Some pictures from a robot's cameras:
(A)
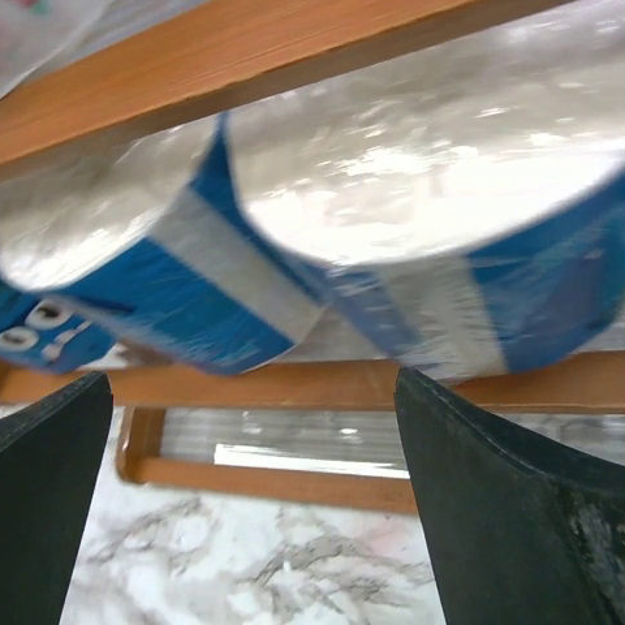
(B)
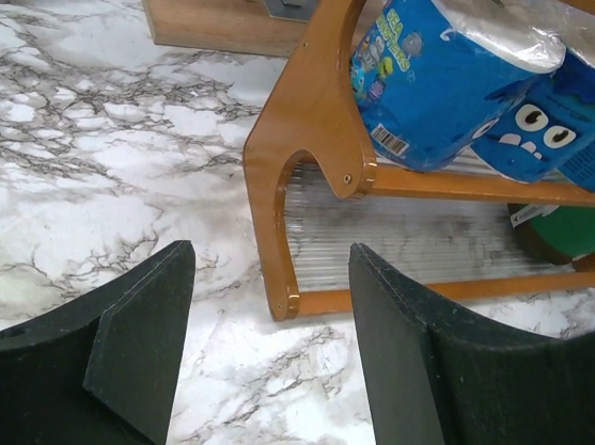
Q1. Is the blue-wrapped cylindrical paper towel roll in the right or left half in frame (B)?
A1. Right.

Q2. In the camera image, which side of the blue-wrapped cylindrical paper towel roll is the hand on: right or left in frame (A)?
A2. Right.

